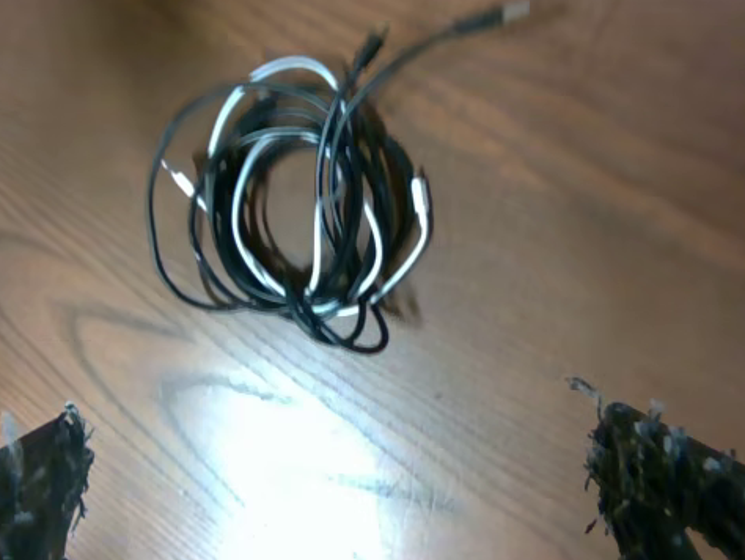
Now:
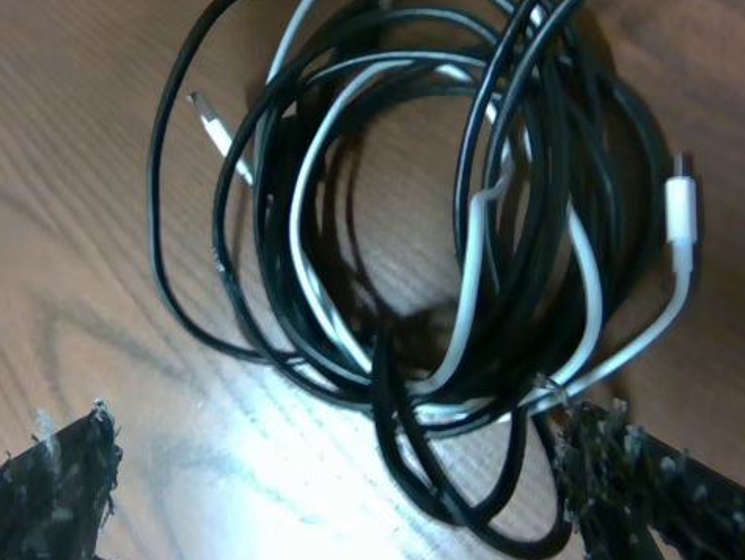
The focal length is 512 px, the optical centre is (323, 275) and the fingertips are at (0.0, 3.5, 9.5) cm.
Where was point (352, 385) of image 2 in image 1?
[277, 306]
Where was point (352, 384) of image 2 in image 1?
[277, 304]
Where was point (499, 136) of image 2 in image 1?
[332, 167]
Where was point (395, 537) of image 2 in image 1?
[314, 391]
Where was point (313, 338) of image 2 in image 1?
[254, 287]
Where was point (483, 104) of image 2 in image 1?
[323, 152]
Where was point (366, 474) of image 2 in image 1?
[294, 361]
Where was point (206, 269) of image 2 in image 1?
[180, 265]
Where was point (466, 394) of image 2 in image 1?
[330, 293]
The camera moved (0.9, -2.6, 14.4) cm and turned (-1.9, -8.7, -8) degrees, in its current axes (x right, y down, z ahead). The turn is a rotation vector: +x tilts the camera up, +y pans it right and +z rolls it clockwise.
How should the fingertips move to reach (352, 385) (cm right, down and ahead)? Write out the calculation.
In image 1: (277, 306)
Lens distortion: small
Corrected for the turn = (277, 306) rotated by (1.9, 8.7, 8) degrees = (352, 288)
Disparity in y = 288 − 385 = -97 px
Pixels from centre = 288 − 275 = 13 px
Depth = (focal length × move down − pixels from centre × move ahead) ÷ disparity = (512 × (-2.6) − 13 × 14.4) ÷ (-97) = (-1331.2 − 187.2) ÷ (-97) = -1518.4 ÷ (-97) = 15.7 cm
Right of the camera = (x − centre x) × depth ÷ focal length = (352 − 323) × 15.7 ÷ 512 = 0.9 cm
Down from the camera = (y − centre y) × depth ÷ focal length = (385 − 275) × 15.7 ÷ 512 = 3.4 cm
From the fingertips = (right, down, depth) − fingertips = (0.9, 3.4, 15.7) − (0.0, 3.5, 9.5) = (0.9, -0.1, 6.2) cm
Would the fingertips close on that exact spot? no
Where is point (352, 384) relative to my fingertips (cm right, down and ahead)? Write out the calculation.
In image 1: (277, 304)
Lens distortion: small
Corrected for the turn = (277, 304) rotated by (1.9, 8.7, 8) degrees = (352, 286)
Disparity in y = 286 − 384 = -98 px
Pixels from centre = 286 − 275 = 11 px
Depth = (focal length × move down − pixels from centre × move ahead) ÷ disparity = (512 × (-2.6) − 11 × 14.4) ÷ (-98) = (-1331.2 − 158.4) ÷ (-98) = -1489.6 ÷ (-98) = 15.2 cm
Right of the camera = (x − centre x) × depth ÷ focal length = (352 − 323) × 15.2 ÷ 512 = 0.9 cm
Down from the camera = (y − centre y) × depth ÷ focal length = (384 − 275) × 15.2 ÷ 512 = 3.2 cm
From the fingertips = (right, down, depth) − fingertips = (0.9, 3.2, 15.2) − (0.0, 3.5, 9.5) = (0.9, -0.3, 5.7) cm
Would the fingertips close on that exact spot? no
